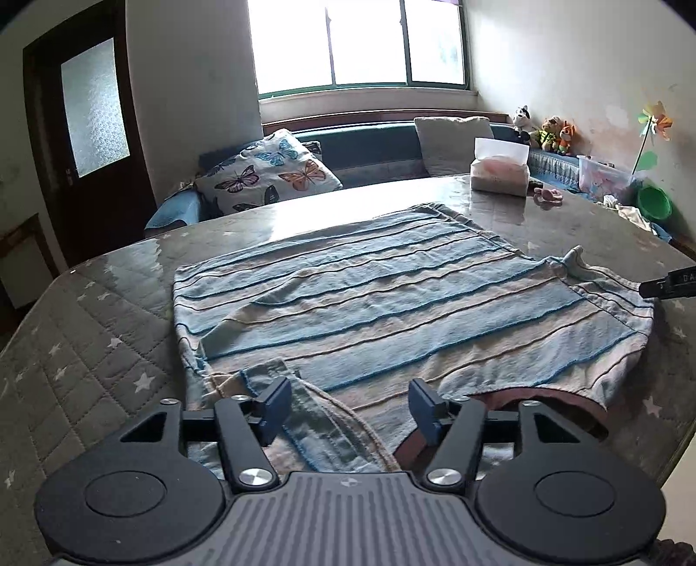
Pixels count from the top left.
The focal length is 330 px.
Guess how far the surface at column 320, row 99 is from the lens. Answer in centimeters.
Approximately 219 centimeters
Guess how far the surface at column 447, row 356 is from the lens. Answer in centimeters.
Approximately 24 centimeters
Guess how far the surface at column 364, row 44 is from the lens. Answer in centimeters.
Approximately 213 centimeters
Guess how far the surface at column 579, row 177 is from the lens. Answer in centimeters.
Approximately 157 centimeters
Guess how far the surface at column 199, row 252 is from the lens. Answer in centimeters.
Approximately 47 centimeters
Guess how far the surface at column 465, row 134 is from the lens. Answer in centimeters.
Approximately 182 centimeters
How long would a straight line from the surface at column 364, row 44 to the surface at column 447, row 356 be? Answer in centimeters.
Approximately 297 centimeters
